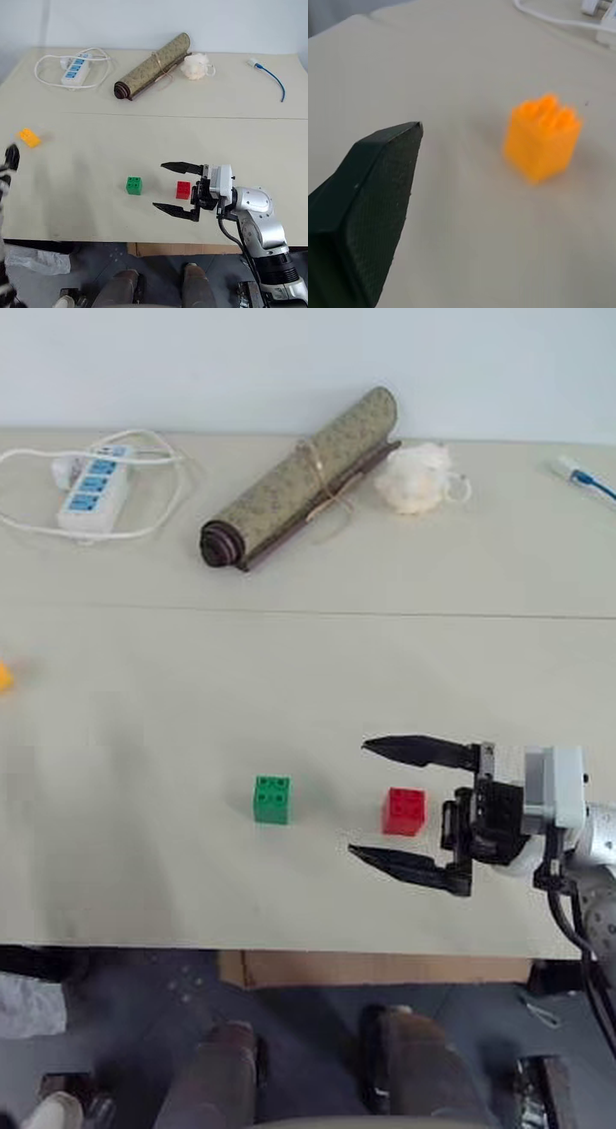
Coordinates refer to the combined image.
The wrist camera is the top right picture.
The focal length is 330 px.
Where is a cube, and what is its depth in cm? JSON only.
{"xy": [542, 136], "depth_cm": 20.3}
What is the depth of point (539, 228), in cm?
18.1
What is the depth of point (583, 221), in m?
0.19
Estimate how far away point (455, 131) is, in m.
0.24
